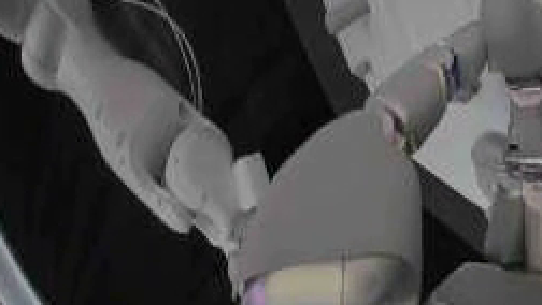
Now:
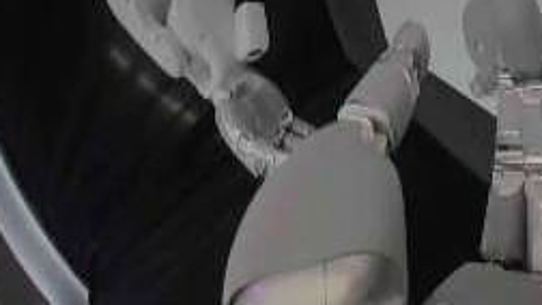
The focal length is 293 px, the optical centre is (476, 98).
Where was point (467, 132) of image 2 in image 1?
[487, 232]
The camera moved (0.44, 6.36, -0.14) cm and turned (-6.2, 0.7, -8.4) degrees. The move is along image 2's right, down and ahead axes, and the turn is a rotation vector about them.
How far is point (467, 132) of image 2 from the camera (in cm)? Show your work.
Same point in image 1: (487, 232)
Lens distortion: too large to triangulate
Depth: about 37.4 cm
